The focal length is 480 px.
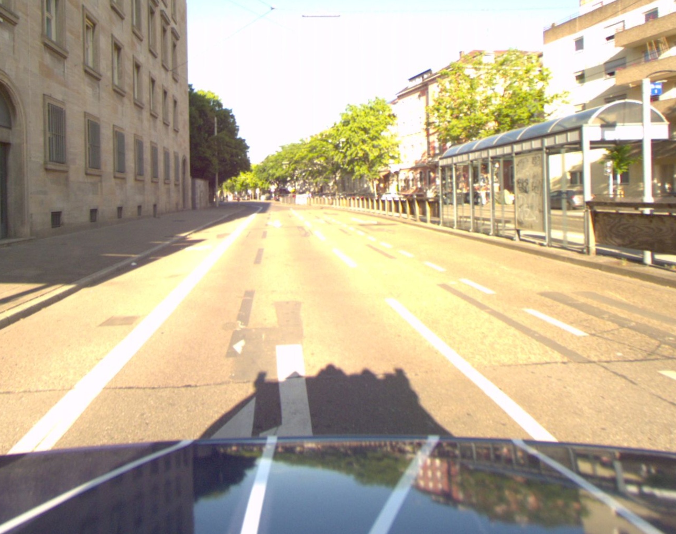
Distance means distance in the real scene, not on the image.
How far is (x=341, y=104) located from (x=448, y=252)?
2265 inches

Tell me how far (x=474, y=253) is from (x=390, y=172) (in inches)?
2472

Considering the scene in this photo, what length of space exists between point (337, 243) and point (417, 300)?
8086 millimetres

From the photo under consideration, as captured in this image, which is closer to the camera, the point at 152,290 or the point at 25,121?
the point at 152,290

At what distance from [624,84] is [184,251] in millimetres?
35971

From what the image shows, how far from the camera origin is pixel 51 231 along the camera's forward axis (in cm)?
1452

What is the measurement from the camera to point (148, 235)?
17.3 m

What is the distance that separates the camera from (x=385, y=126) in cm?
6328

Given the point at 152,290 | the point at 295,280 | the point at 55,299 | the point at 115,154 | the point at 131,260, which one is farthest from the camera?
the point at 115,154

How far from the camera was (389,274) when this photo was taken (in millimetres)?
9799

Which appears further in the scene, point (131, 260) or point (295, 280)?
point (131, 260)

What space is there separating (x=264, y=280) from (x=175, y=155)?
27.5 m

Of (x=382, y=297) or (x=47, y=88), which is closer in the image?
(x=382, y=297)

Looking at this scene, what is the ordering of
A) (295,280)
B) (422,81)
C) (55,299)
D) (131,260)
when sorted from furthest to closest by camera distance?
(422,81)
(131,260)
(295,280)
(55,299)

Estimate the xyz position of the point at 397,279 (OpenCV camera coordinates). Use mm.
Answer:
(1007, 196, 9137)

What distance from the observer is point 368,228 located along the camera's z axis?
2039cm

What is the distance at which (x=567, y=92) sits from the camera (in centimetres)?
4044

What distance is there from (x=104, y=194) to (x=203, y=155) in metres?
30.3

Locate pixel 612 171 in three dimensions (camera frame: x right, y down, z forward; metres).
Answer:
(21.04, -7.69, 40.06)

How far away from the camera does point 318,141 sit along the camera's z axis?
77.8 m

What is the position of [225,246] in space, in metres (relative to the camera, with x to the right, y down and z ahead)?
(-3.60, -0.62, 14.60)

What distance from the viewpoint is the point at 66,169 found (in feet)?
49.8

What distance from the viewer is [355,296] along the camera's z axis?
7.89 meters
